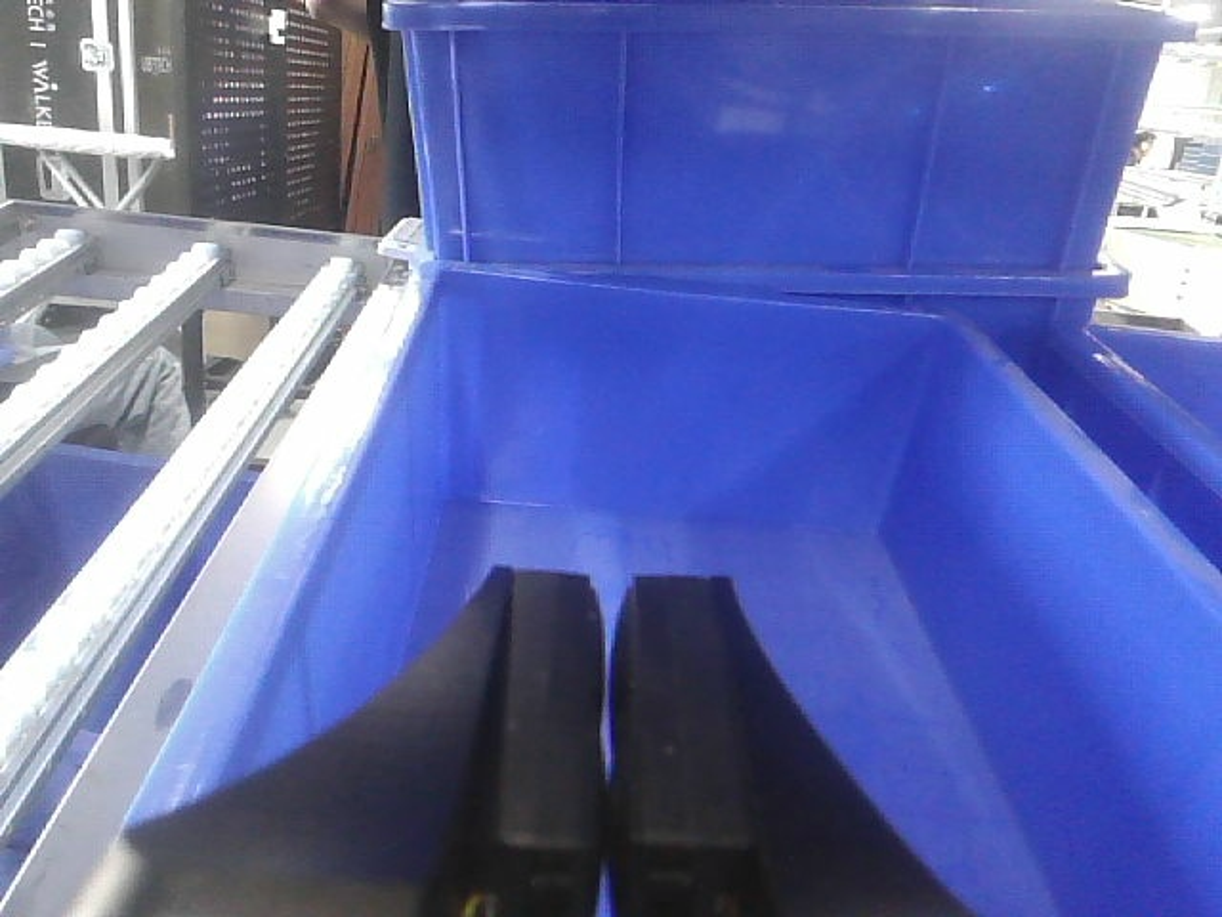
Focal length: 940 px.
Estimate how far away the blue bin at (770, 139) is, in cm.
55.7
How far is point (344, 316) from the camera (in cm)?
97.6
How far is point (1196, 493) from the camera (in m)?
0.45
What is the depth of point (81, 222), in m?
1.01
